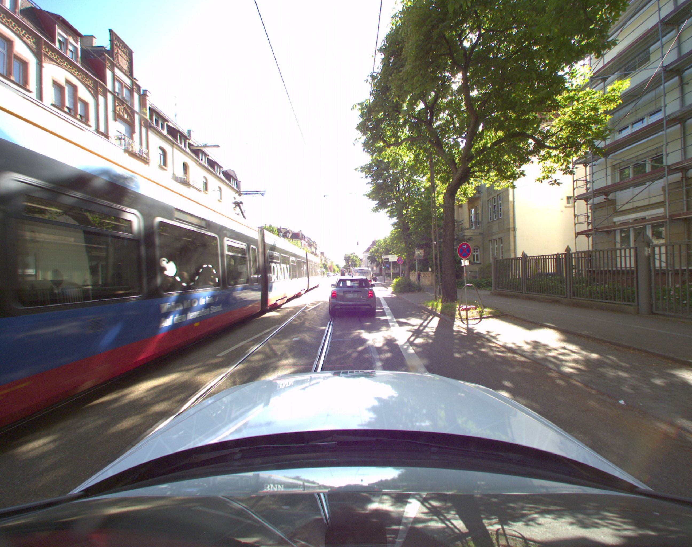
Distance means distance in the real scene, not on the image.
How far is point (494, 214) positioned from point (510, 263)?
44.9ft

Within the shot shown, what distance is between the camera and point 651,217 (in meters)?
13.6

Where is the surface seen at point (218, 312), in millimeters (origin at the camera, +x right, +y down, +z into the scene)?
(-3073, 937, 6002)

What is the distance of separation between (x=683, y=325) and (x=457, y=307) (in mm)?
5294

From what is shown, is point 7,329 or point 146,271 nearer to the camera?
point 7,329

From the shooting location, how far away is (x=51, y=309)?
256cm

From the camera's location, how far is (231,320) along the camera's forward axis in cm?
669

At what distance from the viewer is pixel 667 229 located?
11.5m

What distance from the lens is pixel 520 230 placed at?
73.4ft

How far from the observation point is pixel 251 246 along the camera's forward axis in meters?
8.20

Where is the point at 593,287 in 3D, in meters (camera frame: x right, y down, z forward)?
(8.66, 0.56, 9.26)

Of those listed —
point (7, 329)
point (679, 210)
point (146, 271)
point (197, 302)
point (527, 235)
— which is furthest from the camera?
point (527, 235)

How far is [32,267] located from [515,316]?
34.0ft

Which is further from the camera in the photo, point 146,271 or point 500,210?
point 500,210

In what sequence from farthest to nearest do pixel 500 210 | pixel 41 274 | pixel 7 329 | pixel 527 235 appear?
pixel 500 210 → pixel 527 235 → pixel 41 274 → pixel 7 329

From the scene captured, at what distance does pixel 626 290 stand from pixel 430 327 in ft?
20.5

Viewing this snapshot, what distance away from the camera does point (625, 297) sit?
26.3 feet

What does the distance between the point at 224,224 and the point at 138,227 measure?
1786 millimetres

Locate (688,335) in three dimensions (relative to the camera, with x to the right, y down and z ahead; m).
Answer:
(6.81, 1.26, 5.22)

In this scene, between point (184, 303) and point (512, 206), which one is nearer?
point (184, 303)

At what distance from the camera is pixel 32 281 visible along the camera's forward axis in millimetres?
2945

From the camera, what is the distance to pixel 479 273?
88.0ft

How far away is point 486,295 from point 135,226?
1563 centimetres
